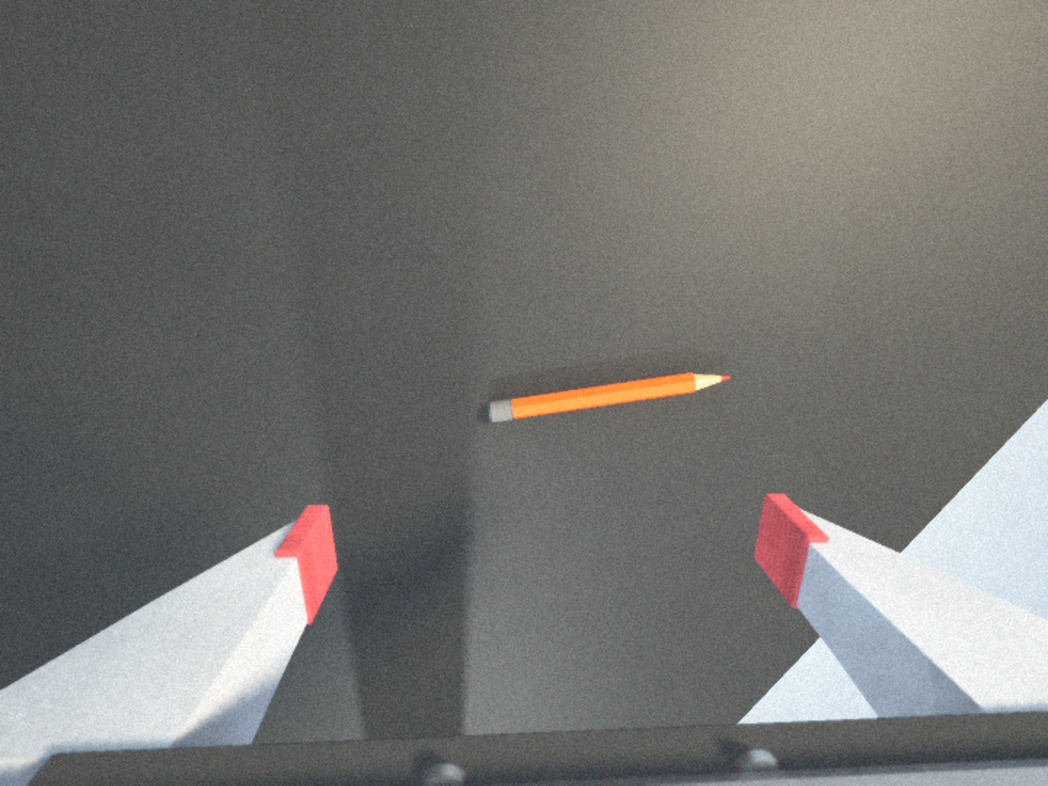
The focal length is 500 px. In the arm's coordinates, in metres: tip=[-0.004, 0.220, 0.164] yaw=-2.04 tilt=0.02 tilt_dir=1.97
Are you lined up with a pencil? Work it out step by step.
Pencil: at (600, 396)
Spot straight below the gripper: (530, 393)
Offset right in the picture: about 0.027 m
Offset up in the picture: about 0.001 m
Picture right, in the arm's axes = (cos(yaw), sin(yaw)) = (cos(-2.04), sin(-2.04)) = (-0.452, -0.892)
Picture up, in the arm's axes = (-sin(yaw), cos(yaw)) = (0.892, -0.452)
Move = offset right * picture right + offset up * picture up = 0.027 * (-0.452, -0.892) + 0.001 * (0.892, -0.452) = (-0.011, -0.025) m
Target = tip + move = (-0.004, 0.220) + (-0.011, -0.025) = (-0.015, 0.195) m
Length of the move = sqrt((-0.011)^2 + (-0.025)^2) = 0.027 m
Lined up (within 0.02 m)? 0.027 >= 0.02, so no
